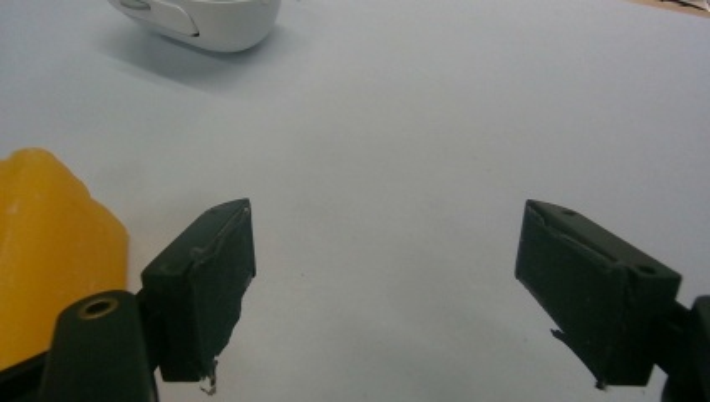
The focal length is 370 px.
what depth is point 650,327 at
~6 centimeters

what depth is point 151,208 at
~20 centimeters

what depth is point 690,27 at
~29 centimeters

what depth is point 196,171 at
~21 centimeters

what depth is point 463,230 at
~19 centimeters

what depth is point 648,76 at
~26 centimeters

